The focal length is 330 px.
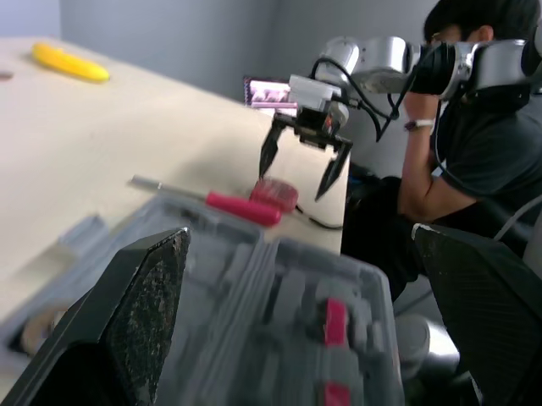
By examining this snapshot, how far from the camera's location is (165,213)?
0.34 metres

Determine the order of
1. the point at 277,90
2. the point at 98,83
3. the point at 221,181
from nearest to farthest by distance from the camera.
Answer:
the point at 221,181 → the point at 98,83 → the point at 277,90

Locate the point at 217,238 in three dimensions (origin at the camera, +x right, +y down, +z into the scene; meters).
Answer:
(-0.054, 0.032, 0.321)

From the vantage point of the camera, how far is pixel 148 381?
0.07m

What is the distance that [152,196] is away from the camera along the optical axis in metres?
0.36

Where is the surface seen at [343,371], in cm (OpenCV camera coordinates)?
(4.8, 11.3, 22.6)

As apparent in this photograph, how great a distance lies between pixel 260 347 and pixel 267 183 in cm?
22.6

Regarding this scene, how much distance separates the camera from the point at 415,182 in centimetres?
83.1

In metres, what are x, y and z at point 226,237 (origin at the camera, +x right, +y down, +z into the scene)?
(-0.045, 0.030, 0.323)

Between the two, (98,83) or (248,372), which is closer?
(248,372)

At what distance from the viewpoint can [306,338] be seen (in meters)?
0.25

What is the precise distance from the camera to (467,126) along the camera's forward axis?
774mm

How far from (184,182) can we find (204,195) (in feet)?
0.12

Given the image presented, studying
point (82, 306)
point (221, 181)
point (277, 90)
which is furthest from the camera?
point (277, 90)

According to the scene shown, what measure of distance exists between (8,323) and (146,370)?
0.19 metres

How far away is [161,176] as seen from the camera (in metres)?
0.41

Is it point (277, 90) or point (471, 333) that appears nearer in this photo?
point (471, 333)

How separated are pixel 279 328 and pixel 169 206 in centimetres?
16.8

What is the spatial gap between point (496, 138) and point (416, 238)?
772 millimetres

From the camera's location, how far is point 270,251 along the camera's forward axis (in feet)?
1.04

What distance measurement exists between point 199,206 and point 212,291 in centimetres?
10.8

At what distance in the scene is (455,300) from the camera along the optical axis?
0.268 ft

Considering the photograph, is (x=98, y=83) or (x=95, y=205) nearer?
(x=95, y=205)
